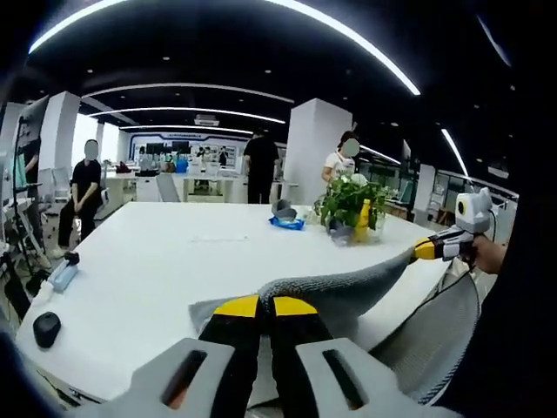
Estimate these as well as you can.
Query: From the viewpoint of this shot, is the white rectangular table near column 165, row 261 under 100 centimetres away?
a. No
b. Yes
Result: b
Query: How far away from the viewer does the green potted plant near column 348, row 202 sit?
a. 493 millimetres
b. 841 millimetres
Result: b
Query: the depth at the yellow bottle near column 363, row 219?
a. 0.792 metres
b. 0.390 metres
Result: a
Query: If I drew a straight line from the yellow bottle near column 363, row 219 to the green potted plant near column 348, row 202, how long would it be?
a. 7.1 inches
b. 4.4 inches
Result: b
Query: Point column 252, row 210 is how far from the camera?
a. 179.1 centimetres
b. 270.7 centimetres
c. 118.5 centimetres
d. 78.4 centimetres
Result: c
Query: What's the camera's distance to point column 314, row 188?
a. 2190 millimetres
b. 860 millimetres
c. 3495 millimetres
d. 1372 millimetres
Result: c
